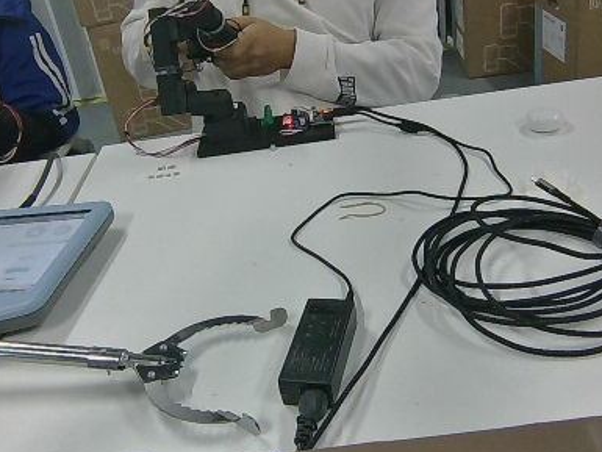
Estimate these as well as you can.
**Which has the lower depth value, pixel column 257, row 177 or pixel column 113, row 2?**
Pixel column 257, row 177

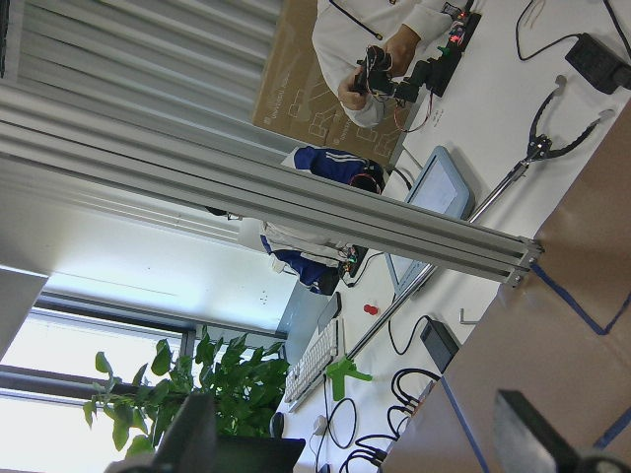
**Which has the lower depth value, pixel column 606, row 197 or pixel column 35, row 57?**
Pixel column 606, row 197

